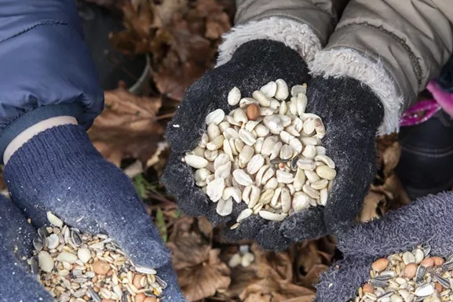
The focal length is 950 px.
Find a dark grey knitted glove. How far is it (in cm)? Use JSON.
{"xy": [338, 142], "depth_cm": 59.5}
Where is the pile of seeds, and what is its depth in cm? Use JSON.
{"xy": [425, 298], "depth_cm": 60.1}
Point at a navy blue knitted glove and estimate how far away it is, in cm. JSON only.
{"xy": [4, 274], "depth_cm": 55.7}
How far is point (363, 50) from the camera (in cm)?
60.4
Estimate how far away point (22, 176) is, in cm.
58.7
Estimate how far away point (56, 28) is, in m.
0.610
